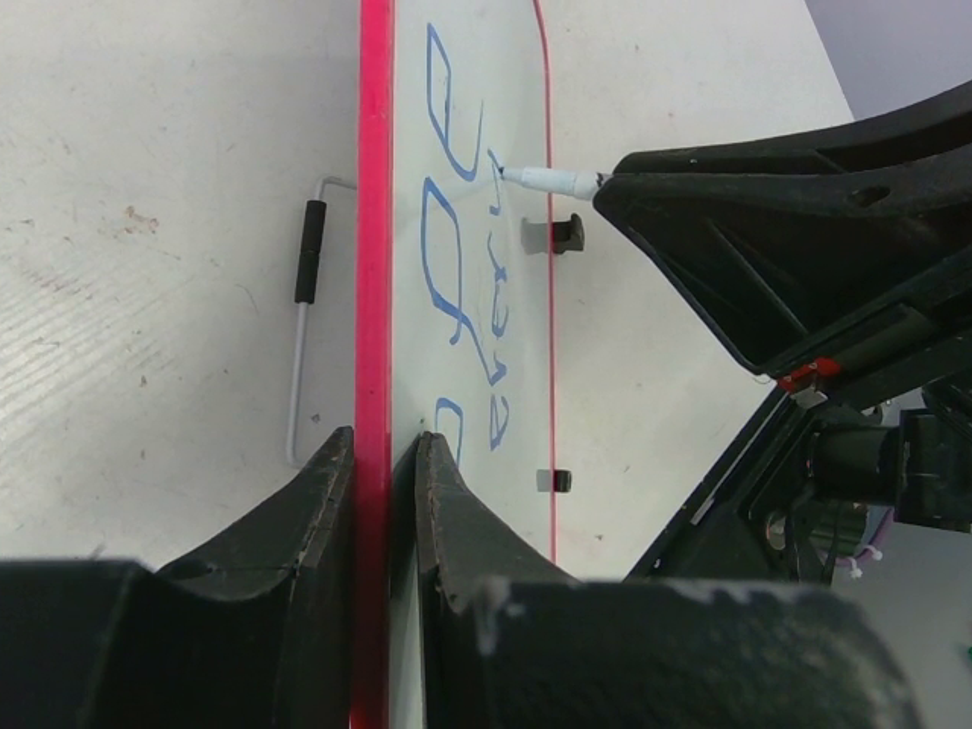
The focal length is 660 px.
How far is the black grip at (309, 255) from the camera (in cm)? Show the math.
True size: about 5.2 cm
Edge pixels: (304, 300), (316, 201)
Apparent size = sqrt((316 - 304)^2 + (300 - 201)^2) = 100 px
Distance from the camera = focal length * true size / apparent size = 660 * 5.2 / 100 = 34.3 cm
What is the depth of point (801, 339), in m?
0.20
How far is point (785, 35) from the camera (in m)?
0.55
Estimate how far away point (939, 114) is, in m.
0.17
